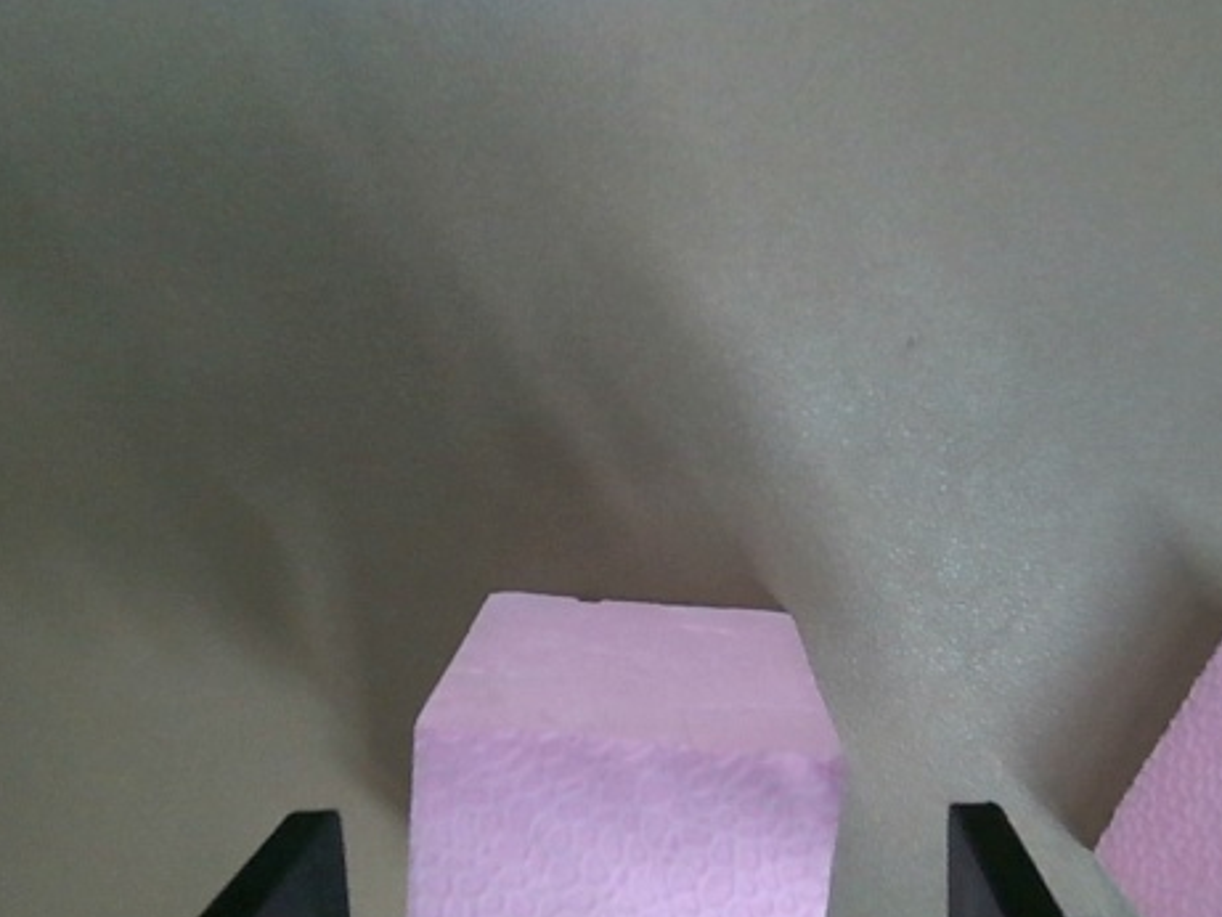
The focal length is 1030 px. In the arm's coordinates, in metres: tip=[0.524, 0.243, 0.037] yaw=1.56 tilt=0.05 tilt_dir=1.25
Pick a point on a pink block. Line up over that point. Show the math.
Pink block: pixel (624, 801)
Where the gripper would land: (649, 820)
Offset right in the picture ≈ -0.003 m
Offset up in the picture ≈ 0.014 m
Picture right, in the arm's axes = (cos(yaw), sin(yaw)) = (cos(1.56), sin(1.56)) = (0.011, 1.000)
Picture up, in the arm's axes = (-sin(yaw), cos(yaw)) = (-1.000, 0.011)
Move = offset right · picture right + offset up · picture up = -0.003 · (0.011, 1.000) + 0.014 · (-1.000, 0.011) = (-0.014, -0.003) m
Goal = tip + move = (0.524, 0.243) + (-0.014, -0.003) = (0.510, 0.240) m
Length of the move = √((-0.014)² + (-0.003)²) = 0.014 m
Lined up before moving (within 0.02 m)? 0.014 < 0.02, so yes
